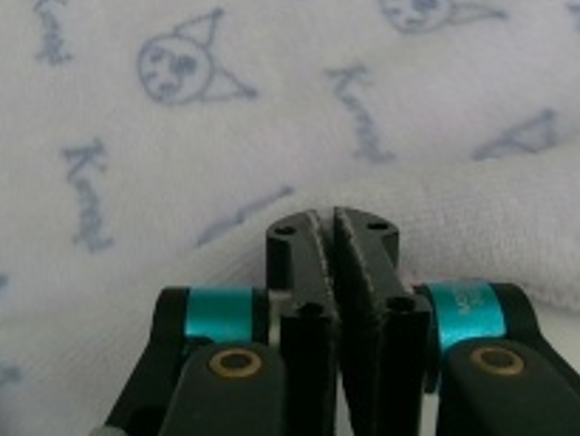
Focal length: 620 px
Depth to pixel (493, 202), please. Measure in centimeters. 12 centimeters.
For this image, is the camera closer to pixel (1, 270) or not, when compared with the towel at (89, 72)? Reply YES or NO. YES.
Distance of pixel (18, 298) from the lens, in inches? 5 inches.
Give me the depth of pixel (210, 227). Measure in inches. 5 inches.
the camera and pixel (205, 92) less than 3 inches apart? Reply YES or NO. NO.
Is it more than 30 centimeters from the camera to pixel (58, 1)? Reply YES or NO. NO.
